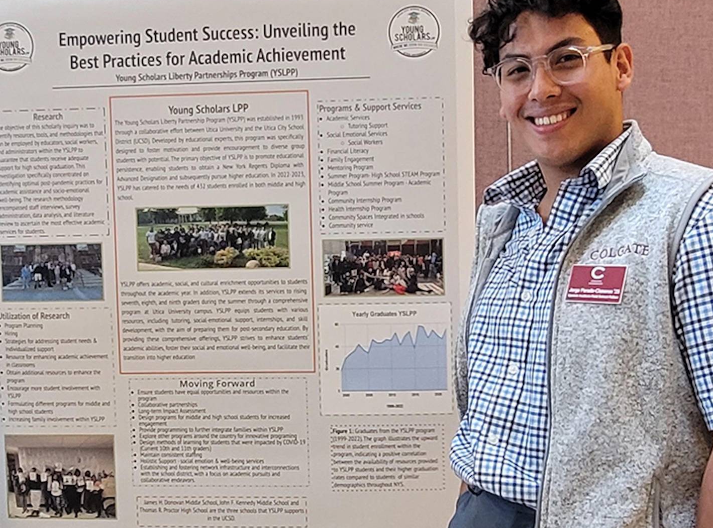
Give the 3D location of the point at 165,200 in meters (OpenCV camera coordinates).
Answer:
(-0.40, -0.13, 1.51)

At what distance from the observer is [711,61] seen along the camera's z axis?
144 centimetres

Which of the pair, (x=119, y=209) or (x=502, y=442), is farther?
(x=119, y=209)

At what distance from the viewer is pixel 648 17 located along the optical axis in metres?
1.43

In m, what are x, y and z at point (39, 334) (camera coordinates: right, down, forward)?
(-0.67, 0.15, 1.54)

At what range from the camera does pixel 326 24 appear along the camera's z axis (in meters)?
1.45

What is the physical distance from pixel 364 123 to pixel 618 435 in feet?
2.74

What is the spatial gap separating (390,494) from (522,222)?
712 mm

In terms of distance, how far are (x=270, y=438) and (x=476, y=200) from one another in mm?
648

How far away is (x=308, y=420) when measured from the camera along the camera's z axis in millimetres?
1503

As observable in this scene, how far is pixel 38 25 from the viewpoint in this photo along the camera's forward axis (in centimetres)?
149

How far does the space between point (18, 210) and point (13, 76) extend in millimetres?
279

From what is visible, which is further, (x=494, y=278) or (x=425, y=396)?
(x=425, y=396)

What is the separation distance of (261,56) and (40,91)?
472 mm

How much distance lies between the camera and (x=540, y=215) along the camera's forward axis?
1036 mm

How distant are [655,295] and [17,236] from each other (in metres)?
1.28

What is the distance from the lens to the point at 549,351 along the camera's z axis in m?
0.89

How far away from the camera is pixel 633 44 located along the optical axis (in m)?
1.44

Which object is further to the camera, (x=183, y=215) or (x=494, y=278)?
(x=183, y=215)

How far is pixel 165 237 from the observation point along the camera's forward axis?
4.95ft

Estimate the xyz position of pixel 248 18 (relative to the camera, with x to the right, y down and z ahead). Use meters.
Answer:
(-0.22, -0.49, 1.46)
